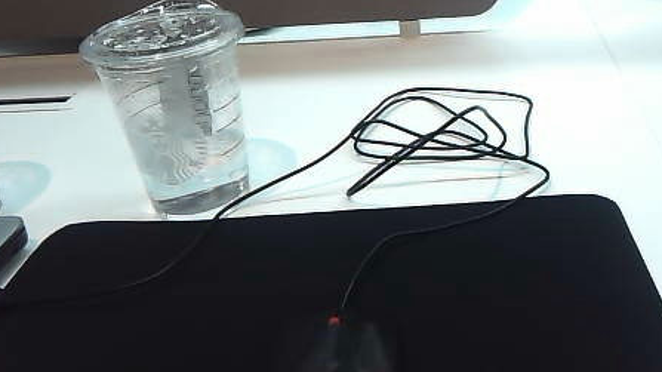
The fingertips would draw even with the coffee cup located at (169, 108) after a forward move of 10.7 inches.
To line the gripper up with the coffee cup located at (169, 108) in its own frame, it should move 5.7 inches to the left and 5.4 inches down.
